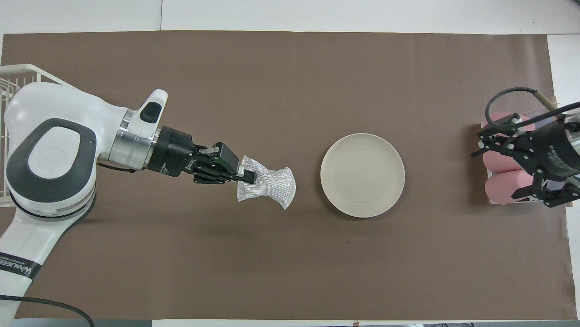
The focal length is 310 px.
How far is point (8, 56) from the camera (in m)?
0.899
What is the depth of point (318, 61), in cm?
89.0
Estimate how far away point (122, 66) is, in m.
0.886
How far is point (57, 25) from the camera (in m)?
0.916
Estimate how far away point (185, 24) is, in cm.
90.3
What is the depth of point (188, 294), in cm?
81.6
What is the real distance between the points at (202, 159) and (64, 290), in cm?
65.0
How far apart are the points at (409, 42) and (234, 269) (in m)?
0.800
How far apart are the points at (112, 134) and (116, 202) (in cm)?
48.7
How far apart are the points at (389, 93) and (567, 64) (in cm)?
51.4
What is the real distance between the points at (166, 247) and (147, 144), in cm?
46.9
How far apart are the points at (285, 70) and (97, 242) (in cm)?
69.6
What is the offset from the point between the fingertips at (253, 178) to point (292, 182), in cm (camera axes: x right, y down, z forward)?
7.1, 0.8, 2.7
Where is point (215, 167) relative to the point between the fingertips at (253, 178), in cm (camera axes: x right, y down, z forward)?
-5.8, -2.1, -4.9
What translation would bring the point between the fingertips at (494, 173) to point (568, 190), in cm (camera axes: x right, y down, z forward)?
4.3, 2.1, -9.4
